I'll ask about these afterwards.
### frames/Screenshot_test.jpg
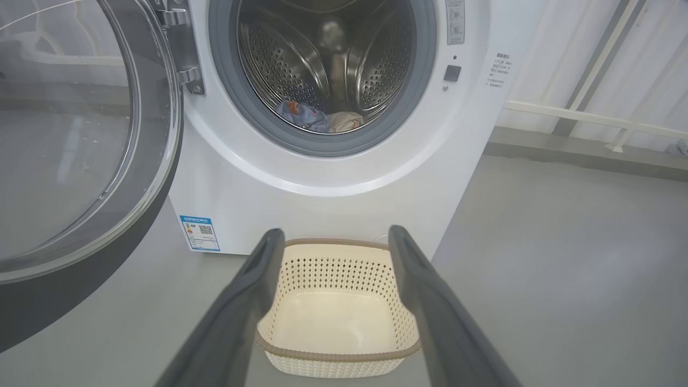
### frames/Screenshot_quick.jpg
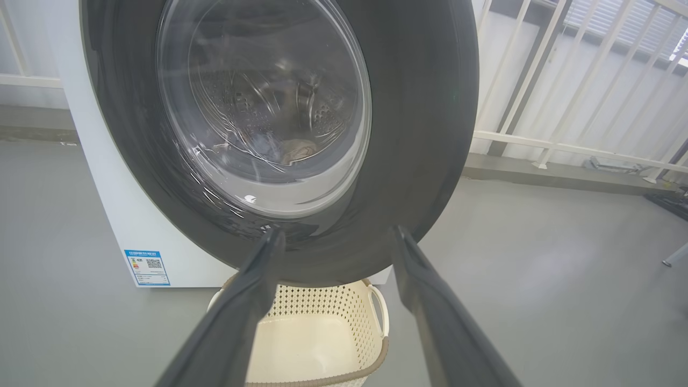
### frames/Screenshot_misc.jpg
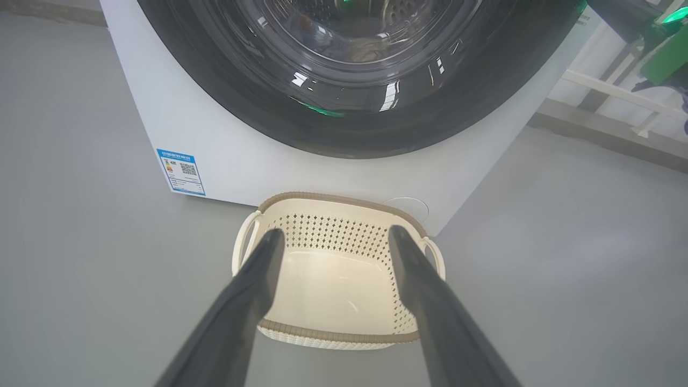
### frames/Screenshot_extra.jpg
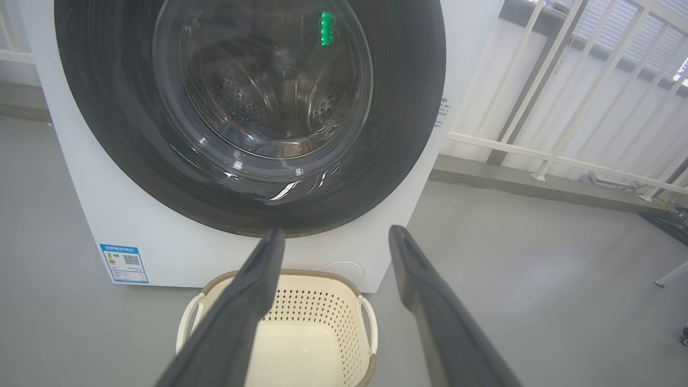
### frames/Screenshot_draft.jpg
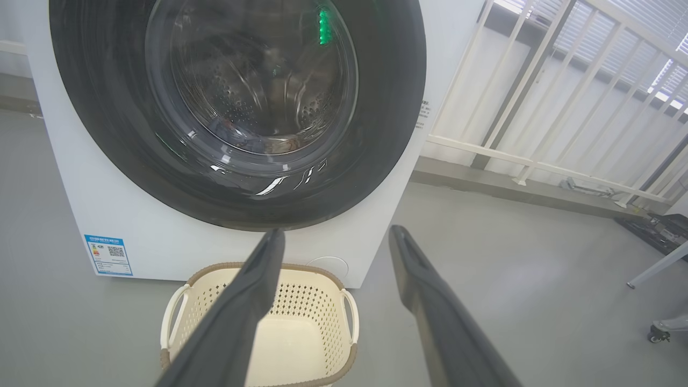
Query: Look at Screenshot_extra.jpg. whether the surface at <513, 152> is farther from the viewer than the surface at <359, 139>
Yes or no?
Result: yes
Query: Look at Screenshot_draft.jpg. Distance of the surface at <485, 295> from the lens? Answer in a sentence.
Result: The surface at <485, 295> appears at a camera distance of 803 mm.
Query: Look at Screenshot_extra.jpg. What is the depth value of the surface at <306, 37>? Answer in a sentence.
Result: The depth of the surface at <306, 37> is 358 mm.
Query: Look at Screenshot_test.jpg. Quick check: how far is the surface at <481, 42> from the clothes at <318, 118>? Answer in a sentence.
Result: The clothes at <318, 118> lies at a distance from the surface at <481, 42> of about 319 mm.
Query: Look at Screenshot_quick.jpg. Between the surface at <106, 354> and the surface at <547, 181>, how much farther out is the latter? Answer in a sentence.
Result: Relative to the surface at <106, 354>, the surface at <547, 181> is further back by 1086 mm.
